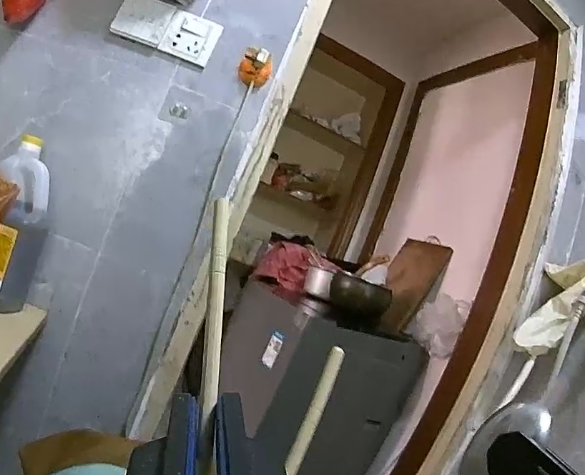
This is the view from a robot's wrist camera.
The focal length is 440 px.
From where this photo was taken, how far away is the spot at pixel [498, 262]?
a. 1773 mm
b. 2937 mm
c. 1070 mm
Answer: c. 1070 mm
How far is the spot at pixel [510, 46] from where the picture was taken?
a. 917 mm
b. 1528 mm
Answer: b. 1528 mm
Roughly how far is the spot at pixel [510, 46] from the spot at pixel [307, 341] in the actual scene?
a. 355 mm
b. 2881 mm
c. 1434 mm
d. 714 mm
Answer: c. 1434 mm
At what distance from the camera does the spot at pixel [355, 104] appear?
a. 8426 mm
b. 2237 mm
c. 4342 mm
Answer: b. 2237 mm
